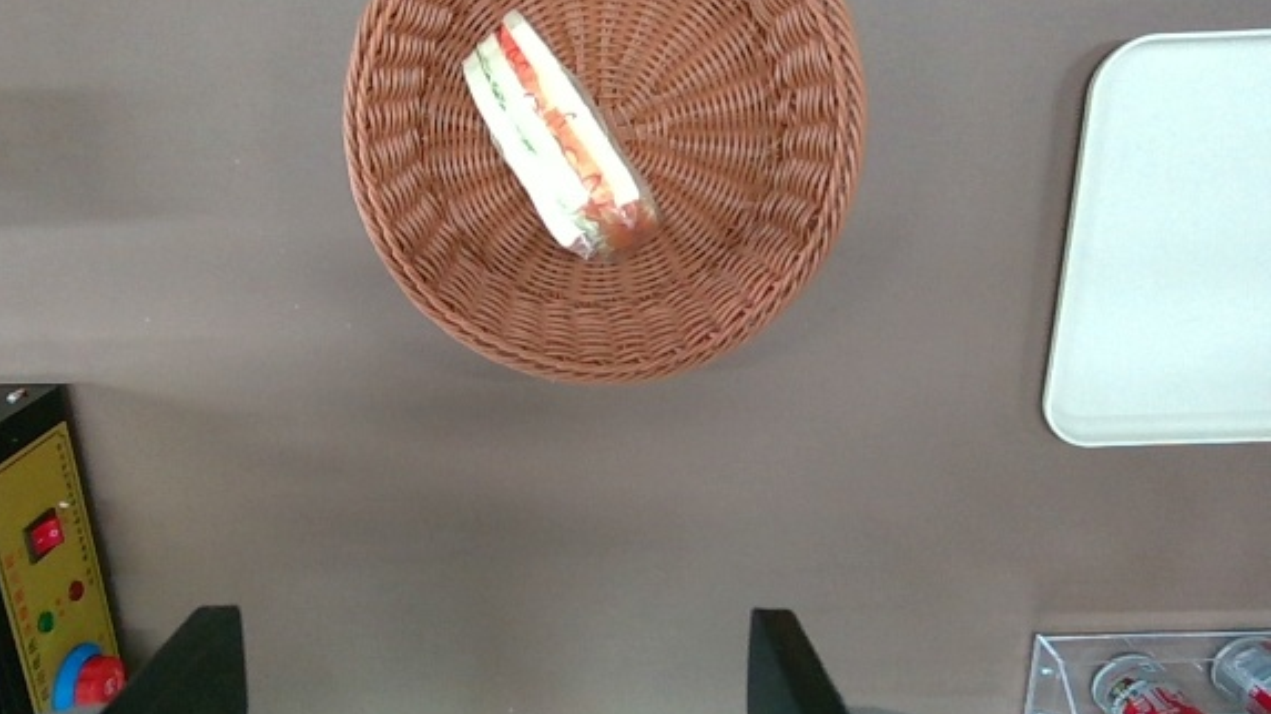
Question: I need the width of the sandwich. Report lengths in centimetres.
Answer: 5.3

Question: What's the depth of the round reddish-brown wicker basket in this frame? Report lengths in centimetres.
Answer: 51.7

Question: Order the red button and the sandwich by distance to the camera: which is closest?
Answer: sandwich

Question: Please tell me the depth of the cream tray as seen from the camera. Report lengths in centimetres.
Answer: 54.7

